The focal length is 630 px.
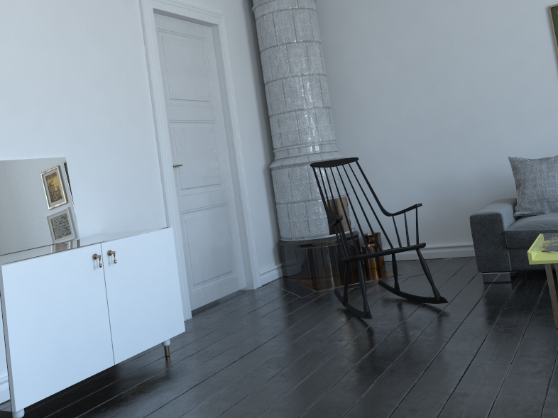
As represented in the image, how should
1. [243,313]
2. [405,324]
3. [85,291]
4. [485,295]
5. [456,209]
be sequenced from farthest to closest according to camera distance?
[456,209]
[243,313]
[485,295]
[405,324]
[85,291]

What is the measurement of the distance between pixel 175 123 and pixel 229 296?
1.54m

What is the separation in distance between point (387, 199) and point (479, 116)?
3.74ft

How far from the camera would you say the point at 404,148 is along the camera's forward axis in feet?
19.3

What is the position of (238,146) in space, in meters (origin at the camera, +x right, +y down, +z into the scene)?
(-0.36, -0.55, 5.52)

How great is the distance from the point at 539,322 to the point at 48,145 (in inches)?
115

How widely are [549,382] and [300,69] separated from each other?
12.1ft

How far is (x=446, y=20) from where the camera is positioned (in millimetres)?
5540

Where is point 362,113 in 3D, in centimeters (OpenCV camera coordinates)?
(81, -92, 602)

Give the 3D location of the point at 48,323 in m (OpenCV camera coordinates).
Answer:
(-1.05, 0.52, 2.92)

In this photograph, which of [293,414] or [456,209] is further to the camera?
[456,209]

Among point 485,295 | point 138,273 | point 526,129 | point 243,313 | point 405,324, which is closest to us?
point 138,273

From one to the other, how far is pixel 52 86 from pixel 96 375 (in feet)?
5.58

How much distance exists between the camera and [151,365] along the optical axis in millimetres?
3616

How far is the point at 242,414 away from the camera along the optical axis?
2.73 m

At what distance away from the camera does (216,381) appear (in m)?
3.20

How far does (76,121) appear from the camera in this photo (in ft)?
12.7

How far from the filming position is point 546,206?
4.71 meters

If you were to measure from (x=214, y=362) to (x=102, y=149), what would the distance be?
1.55m

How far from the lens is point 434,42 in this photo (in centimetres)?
562

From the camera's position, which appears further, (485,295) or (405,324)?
(485,295)

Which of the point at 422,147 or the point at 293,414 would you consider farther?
the point at 422,147

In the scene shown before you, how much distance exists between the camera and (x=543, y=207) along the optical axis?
4.72m
